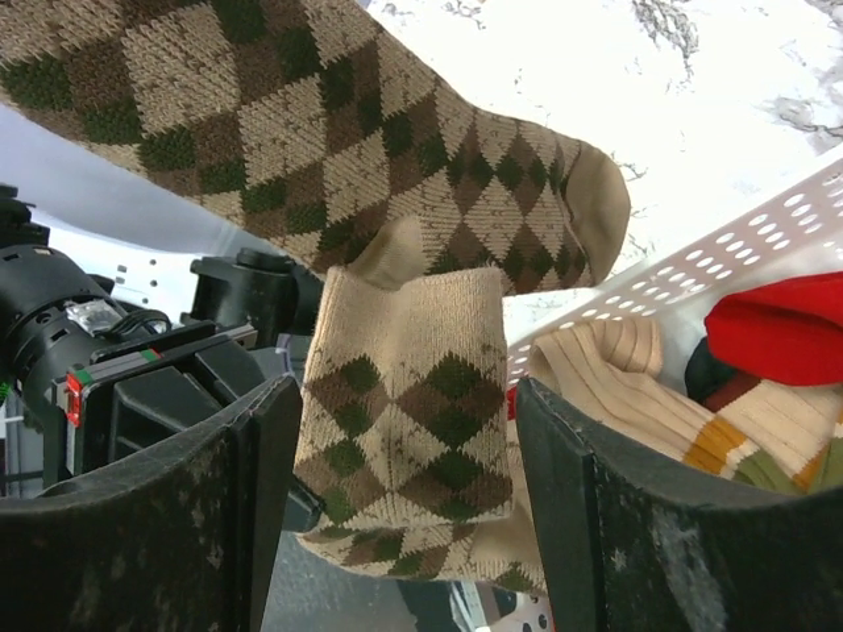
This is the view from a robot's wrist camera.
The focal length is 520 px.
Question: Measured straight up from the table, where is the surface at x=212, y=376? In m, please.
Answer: 0.248

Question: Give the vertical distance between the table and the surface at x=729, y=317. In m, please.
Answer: 0.029

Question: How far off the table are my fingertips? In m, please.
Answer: 0.228

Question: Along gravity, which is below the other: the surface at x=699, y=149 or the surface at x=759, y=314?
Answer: surface at x=699, y=149

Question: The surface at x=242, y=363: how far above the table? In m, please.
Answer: 0.235

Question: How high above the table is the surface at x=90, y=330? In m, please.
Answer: 0.274

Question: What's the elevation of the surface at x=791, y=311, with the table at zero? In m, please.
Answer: 0.033

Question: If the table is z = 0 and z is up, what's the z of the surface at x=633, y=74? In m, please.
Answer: 0.000

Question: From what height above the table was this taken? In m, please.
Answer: 0.333

